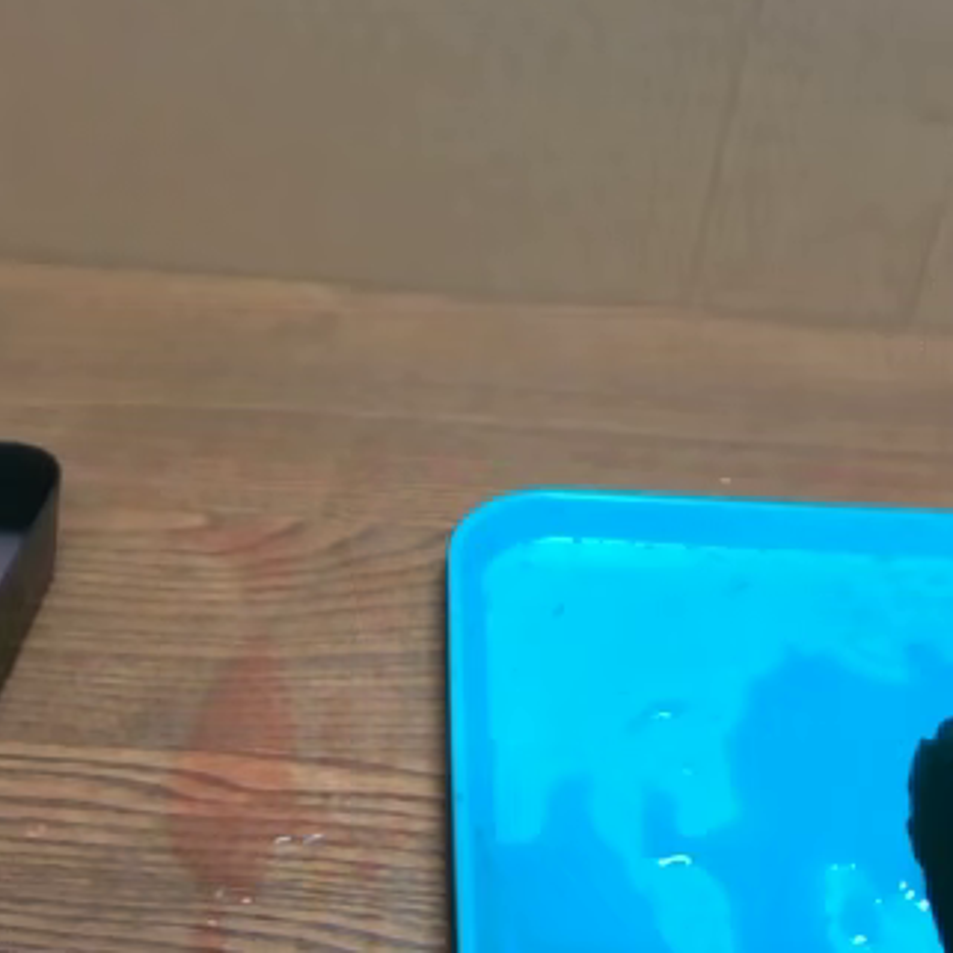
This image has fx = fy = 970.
the tray located at 719,651 L-R distance from jaws (centimetres): right 9.7
the tray located at 719,651 offset from the fingertips along pointing direction (centimetres): 20.4
